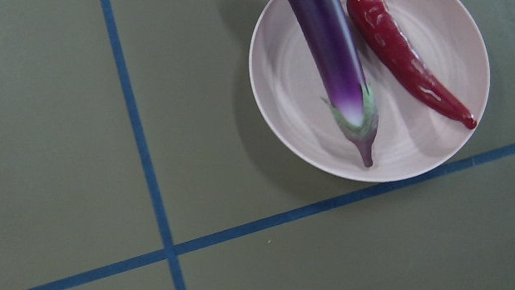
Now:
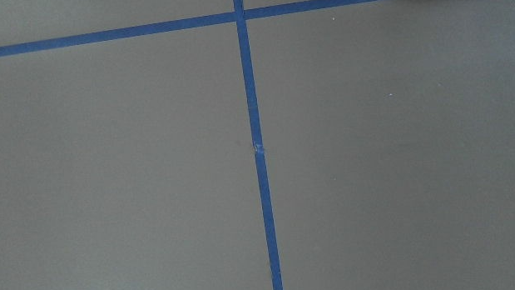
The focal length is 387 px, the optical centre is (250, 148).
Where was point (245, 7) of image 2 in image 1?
[175, 242]
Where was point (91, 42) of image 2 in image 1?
out of view
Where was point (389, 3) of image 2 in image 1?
[325, 216]
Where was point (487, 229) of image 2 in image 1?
out of view
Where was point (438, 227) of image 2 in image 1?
out of view
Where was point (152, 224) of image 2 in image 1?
out of view
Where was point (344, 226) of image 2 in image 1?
out of view
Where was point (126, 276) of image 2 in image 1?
out of view
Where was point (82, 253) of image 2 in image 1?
out of view
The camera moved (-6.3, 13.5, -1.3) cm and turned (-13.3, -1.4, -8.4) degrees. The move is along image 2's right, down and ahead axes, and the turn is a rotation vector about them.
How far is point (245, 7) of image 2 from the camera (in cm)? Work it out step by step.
Same point in image 1: (175, 242)
Lens distortion: small
With the camera's turn undone = (175, 242) rotated by (13.3, 1.4, 8.4) degrees = (180, 140)
Parallax in y = 140 - 7 = 133 px
Pixels from centre = 140 - 148 = -8 px
Depth = (focal length · move down - pixels from centre · move ahead) / parallax = (387 · 13.5 - (-8) · (-1.3)) / 133 = (5224.5 - 10.4) / 133 = 5214.1 / 133 = 39.2 cm
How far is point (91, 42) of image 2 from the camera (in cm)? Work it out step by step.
Same point in image 1: out of view, so can't triangulate
Estimated depth ≈ 39.8 cm
